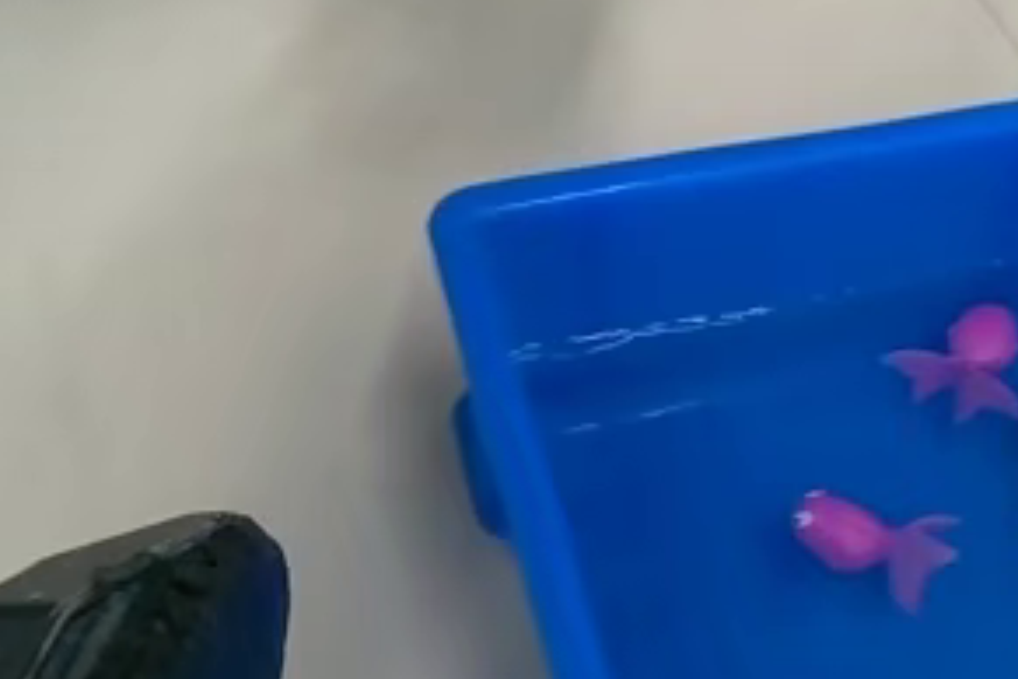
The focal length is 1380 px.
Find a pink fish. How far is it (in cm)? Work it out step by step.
Pixel: (841, 530)
Opposite edges: (806, 493), (937, 568)
Size in the image = √((937 − 806)² + (568 − 493)²) = 151 px
Physical size ≈ 3.6 cm
Distance = focal length × physical size / size in the image = 1380 × 3.6 / 151 = 32.9 cm
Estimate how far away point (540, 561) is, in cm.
25.5
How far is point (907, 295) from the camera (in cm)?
35.9
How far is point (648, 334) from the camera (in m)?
0.343
